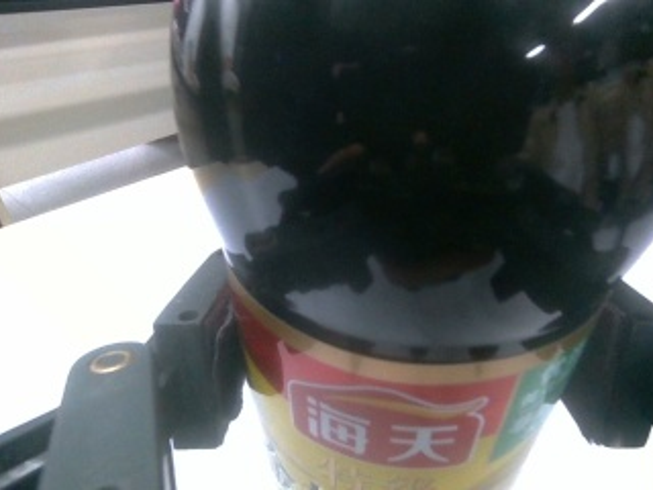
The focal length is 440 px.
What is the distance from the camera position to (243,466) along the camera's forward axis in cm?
17.0

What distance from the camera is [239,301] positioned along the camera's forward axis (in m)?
0.071

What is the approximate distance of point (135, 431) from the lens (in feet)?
0.187

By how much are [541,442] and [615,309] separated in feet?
0.430

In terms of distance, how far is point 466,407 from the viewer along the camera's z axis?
0.062 metres

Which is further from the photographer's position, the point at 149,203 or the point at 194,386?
the point at 149,203

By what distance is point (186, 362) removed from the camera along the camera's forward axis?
7.6 cm

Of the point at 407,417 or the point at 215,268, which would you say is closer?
the point at 407,417

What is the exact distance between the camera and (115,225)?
342 millimetres

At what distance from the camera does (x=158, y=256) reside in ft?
0.907

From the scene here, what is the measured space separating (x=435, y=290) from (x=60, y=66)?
1430mm

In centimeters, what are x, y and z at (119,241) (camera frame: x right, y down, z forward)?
(-13.1, -0.2, 28.8)

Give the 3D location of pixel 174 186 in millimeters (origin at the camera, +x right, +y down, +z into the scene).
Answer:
(-131, -51, 392)

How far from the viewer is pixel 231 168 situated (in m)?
0.051

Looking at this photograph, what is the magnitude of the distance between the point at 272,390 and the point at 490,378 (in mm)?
36

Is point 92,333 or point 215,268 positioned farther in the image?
point 92,333

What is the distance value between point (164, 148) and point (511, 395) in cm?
184.9
